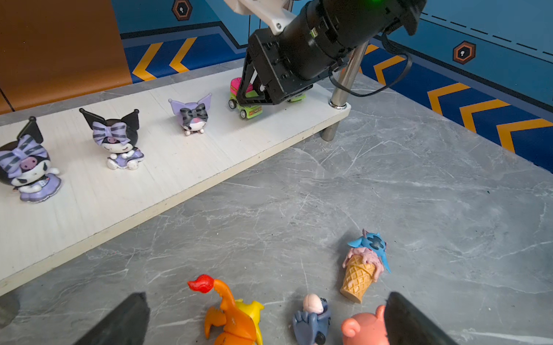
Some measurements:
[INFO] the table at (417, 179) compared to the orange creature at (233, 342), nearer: The orange creature.
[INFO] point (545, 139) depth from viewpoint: 21.3 inches.
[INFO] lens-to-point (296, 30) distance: 9.2 inches.
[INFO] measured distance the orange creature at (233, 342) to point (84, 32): 20.7 inches.
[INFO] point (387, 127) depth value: 20.4 inches.
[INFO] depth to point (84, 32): 16.5 inches.
